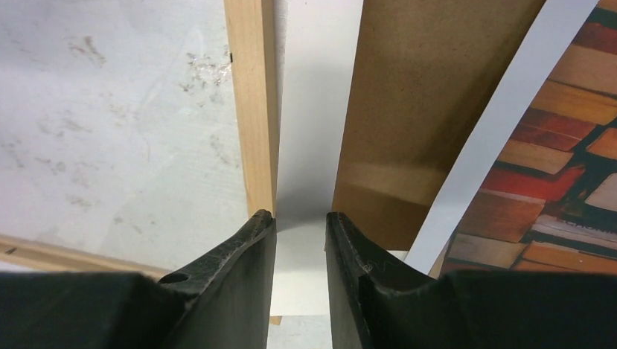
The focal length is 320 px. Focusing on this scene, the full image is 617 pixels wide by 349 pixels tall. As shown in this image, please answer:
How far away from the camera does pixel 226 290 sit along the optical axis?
6.3cm

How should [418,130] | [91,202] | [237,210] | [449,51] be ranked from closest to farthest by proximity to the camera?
[449,51], [418,130], [237,210], [91,202]

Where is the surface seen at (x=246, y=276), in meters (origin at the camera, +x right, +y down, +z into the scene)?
(-0.015, 0.025, 0.079)

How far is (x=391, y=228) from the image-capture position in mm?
198

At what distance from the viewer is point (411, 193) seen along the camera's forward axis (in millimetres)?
181

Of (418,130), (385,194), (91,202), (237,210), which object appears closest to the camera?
(418,130)

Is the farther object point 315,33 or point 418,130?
point 418,130

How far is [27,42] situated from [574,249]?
326 millimetres

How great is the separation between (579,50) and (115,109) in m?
0.231

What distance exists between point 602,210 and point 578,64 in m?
0.080

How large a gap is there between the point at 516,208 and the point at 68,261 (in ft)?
1.211

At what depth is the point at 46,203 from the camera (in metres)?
0.264

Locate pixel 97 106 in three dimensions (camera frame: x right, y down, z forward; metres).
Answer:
(-0.129, -0.041, 0.194)

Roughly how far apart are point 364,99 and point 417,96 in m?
0.025

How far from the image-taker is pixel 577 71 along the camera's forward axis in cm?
12.9

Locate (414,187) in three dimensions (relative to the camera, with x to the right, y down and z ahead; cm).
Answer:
(5.8, 0.7, 17.8)

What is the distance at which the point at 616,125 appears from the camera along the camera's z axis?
0.137m

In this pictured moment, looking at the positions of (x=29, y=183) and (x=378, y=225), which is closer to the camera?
(x=378, y=225)

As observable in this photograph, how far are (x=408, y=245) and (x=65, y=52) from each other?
0.230 meters

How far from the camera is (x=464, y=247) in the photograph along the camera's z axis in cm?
19.4

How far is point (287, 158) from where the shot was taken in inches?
5.37

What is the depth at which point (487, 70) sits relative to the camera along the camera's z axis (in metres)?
0.136

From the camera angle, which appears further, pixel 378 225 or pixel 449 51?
pixel 378 225
